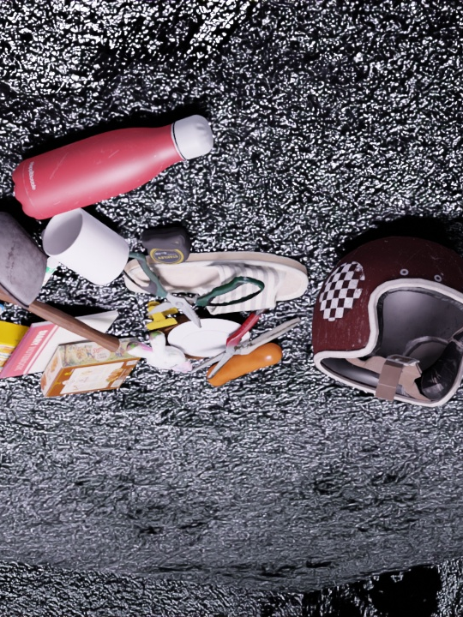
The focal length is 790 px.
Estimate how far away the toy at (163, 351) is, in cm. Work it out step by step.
Edges: (135, 342), (189, 372)
Real size parallel to the image plane: about 10.3 cm
Size in pixels = sqrt((189 - 135)^2 + (372 - 342)^2) = 62 px
Depth = focal length * real size / size in pixels = 790 * 10.3 / 62 = 131.2 cm
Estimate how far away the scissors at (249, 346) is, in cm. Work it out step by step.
Edges: (207, 373), (299, 318)
Real size parallel to the image plane: about 17.4 cm
Size in pixels = sqrt((299 - 207)^2 + (373 - 318)^2) = 107 px
Depth = focal length * real size / size in pixels = 790 * 17.4 / 107 = 128.5 cm
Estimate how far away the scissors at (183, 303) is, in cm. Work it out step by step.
Edges: (129, 257), (264, 286)
Real size parallel to the image plane: about 19.6 cm
Size in pixels = sqrt((264 - 129)^2 + (286 - 257)^2) = 138 px
Depth = focal length * real size / size in pixels = 790 * 19.6 / 138 = 112.2 cm
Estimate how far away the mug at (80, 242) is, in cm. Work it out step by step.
Edges: (44, 230), (126, 262)
Real size parallel to the image plane: about 12.0 cm
Size in pixels = sqrt((126 - 44)^2 + (262 - 230)^2) = 88 px
Depth = focal length * real size / size in pixels = 790 * 12.0 / 88 = 107.7 cm
